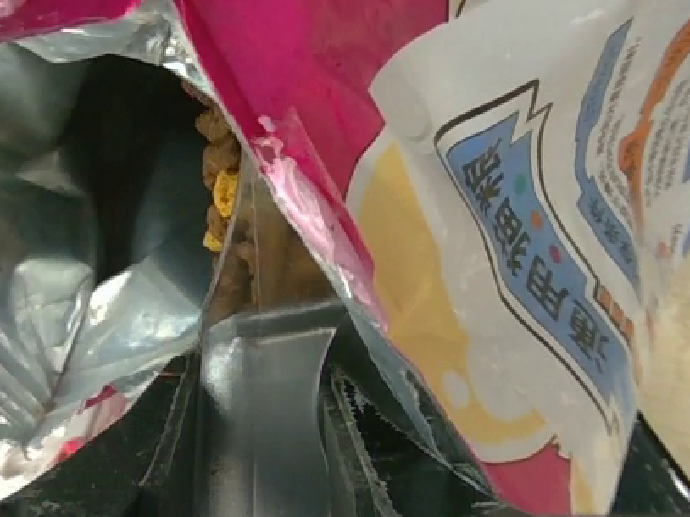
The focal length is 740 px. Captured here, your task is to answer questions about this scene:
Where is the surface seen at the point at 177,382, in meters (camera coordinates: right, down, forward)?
(-0.028, 0.021, 0.120)

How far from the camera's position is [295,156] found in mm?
100

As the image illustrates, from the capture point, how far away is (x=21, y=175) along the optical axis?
0.648 ft

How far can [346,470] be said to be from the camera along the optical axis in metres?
0.091

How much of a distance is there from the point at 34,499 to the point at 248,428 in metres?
0.058

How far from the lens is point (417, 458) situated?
9.3 centimetres

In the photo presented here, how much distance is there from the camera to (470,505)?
0.256 ft

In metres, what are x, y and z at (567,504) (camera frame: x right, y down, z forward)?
(0.039, 0.044, 0.133)

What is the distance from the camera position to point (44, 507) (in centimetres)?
7.0

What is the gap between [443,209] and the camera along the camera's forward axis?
0.120 metres

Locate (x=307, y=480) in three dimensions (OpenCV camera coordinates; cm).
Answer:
(-0.7, 3.8, 12.6)

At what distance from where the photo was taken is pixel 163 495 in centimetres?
8.0

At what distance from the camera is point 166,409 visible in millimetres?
107
